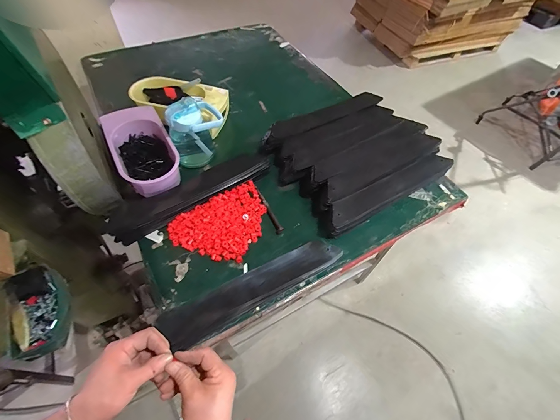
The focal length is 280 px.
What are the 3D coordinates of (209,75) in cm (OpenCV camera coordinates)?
(-28.6, -54.7, 113.8)

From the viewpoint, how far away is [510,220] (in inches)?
70.68

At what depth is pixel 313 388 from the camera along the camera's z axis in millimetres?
1191

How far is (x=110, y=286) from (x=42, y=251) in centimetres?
32.5

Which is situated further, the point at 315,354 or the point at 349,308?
the point at 349,308

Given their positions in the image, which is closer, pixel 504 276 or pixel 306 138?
pixel 306 138

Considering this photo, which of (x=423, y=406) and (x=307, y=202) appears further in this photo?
(x=423, y=406)

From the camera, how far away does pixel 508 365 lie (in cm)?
118.9

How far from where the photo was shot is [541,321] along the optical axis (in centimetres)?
134.6

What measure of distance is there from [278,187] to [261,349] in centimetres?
84.5

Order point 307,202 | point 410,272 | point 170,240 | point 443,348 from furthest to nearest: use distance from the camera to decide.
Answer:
point 410,272, point 443,348, point 307,202, point 170,240

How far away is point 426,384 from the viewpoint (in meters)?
1.181

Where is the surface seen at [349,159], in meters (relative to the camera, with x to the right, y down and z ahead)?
(0.189, -0.137, 0.756)

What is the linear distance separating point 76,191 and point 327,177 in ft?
1.832

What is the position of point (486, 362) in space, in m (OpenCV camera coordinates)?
(0.896, 0.660, 1.214)

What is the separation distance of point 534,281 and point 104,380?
2033mm

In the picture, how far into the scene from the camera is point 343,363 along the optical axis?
1241mm

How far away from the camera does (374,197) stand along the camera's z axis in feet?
2.279

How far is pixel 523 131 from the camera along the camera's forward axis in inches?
86.03

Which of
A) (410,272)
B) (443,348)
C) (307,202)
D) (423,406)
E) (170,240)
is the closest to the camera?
(170,240)

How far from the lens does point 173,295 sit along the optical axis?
58.7 centimetres

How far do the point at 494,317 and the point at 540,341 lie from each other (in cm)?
18.4

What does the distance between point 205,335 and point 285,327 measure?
2.831ft
